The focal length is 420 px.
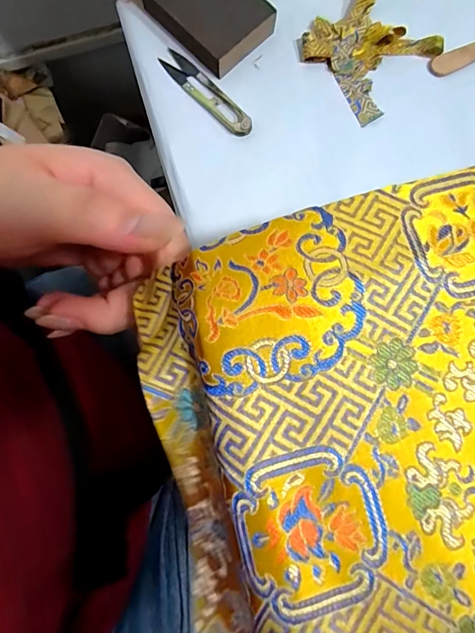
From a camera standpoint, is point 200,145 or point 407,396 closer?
point 407,396

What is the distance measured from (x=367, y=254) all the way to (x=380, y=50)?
0.30m

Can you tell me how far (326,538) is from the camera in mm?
130

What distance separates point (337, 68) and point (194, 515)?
34.7cm

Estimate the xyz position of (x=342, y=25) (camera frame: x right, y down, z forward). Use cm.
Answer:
(9.1, -25.3, 32.8)

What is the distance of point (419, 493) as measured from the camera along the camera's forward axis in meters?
0.13

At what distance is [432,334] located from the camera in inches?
5.31

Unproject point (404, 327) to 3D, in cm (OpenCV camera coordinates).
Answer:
(5.4, 0.3, 13.5)

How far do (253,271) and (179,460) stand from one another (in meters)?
0.07

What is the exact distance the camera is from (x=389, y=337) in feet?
0.44

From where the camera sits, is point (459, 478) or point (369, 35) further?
point (369, 35)

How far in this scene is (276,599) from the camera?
12.8 centimetres

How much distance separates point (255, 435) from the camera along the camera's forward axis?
131 mm

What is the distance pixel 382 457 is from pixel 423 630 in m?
0.04

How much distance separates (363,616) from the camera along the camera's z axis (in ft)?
0.42

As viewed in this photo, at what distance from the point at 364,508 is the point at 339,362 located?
0.138 ft

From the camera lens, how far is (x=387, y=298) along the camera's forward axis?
135 millimetres

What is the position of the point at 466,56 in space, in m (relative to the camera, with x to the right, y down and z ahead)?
(0.200, -0.227, 0.331)

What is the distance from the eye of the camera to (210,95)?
0.33m

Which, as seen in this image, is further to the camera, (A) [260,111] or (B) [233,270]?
(A) [260,111]

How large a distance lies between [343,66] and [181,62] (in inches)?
5.50
